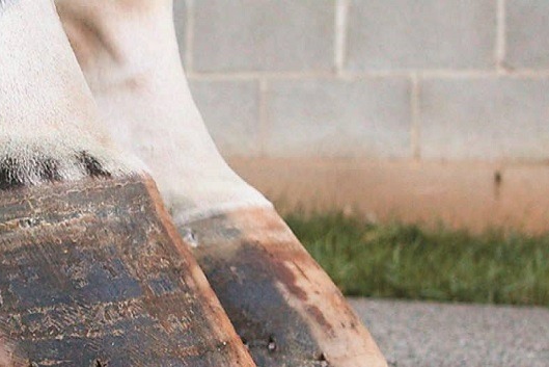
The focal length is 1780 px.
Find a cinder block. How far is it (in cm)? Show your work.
Position in the image: (338, 119)
Edges: (267, 120), (410, 118)
Size in pixels = sqrt((410 - 267)^2 + (120 - 118)^2) = 143 px
Physical size: about 38.0 cm
Distance = focal length * physical size / size in pixels = 1780 * 38.0 / 143 = 473.0 cm
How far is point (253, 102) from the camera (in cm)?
484.5
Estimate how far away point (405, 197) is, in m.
4.617
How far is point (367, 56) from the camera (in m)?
4.653
